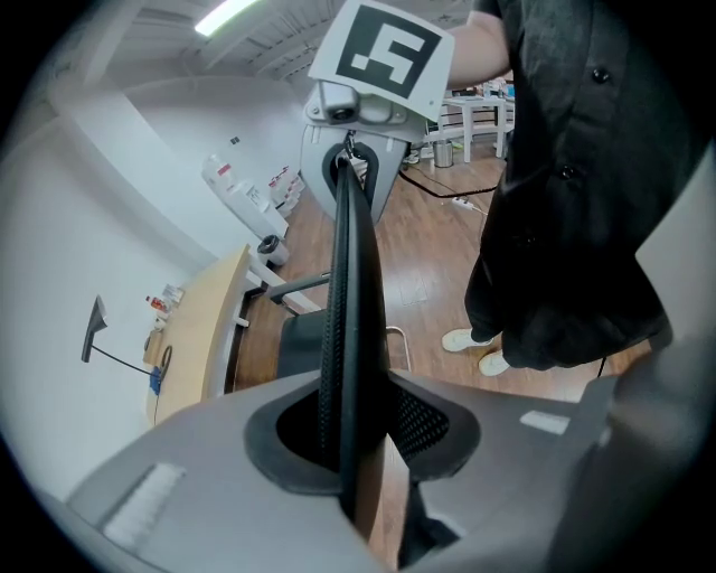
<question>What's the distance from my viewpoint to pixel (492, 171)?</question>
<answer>Approximately 1.44 m.</answer>
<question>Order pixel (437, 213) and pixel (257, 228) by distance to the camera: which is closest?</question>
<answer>Pixel (437, 213).</answer>
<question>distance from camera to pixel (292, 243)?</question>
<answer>2.04 m or so.</answer>
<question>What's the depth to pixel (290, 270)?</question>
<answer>Somewhere near 1.77 m.</answer>
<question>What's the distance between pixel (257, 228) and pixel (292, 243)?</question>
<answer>About 0.52 m, straight-line.</answer>
